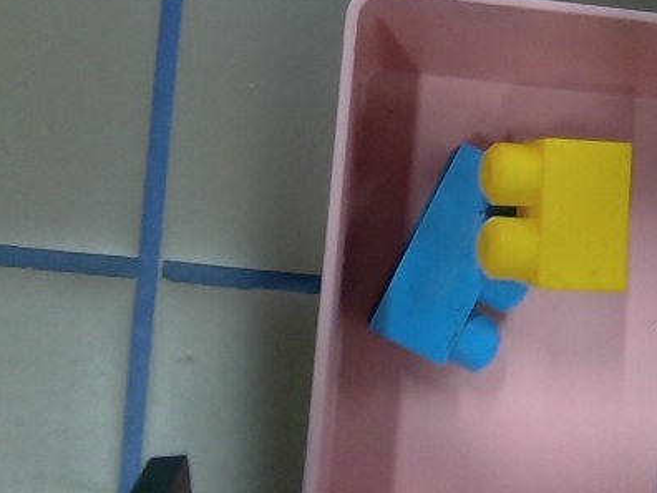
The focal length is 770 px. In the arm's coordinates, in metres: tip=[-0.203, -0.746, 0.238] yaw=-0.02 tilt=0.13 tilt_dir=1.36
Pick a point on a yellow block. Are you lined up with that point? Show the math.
Yellow block: at (568, 186)
Where the gripper would land: (389, 324)
Error right in the image ≈ 0.072 m
Error up in the image ≈ 0.061 m
Image right, in the arm's axes = (cos(yaw), sin(yaw)) = (cos(-0.02), sin(-0.02)) = (1.000, -0.020)
Image up, in the arm's axes = (-sin(yaw), cos(yaw)) = (0.020, 1.000)
Move = error right * image right + error up * image up = 0.072 * (1.000, -0.020) + 0.061 * (0.020, 1.000) = (0.073, 0.060) m
Target = tip + move = (-0.203, -0.746) + (0.073, 0.060) = (-0.130, -0.686) m
Distance to move = sqrt(0.073^2 + 0.060^2) = 0.094 m
Lined up (within 0.02 m)? 0.094 >= 0.02, so no
